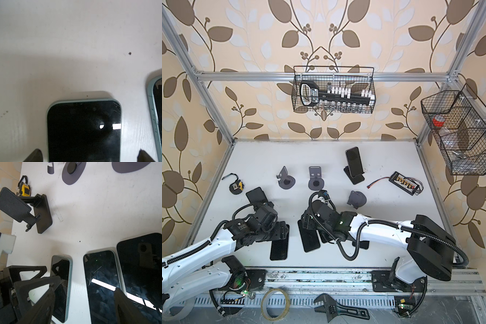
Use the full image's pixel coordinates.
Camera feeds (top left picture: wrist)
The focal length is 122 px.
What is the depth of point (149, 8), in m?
0.13
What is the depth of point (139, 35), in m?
0.13
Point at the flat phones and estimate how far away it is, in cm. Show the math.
Location: (84, 139)
Edge pixels: (47, 147), (120, 147)
Span in pixels = 120 - 47 = 73 px
True span ≈ 7.2 cm
Depth = focal length · true span / span in pixels = 122 · 7.2 / 73 = 12.0 cm
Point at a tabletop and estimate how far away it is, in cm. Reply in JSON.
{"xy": [48, 45], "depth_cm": 10.7}
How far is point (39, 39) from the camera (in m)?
0.10
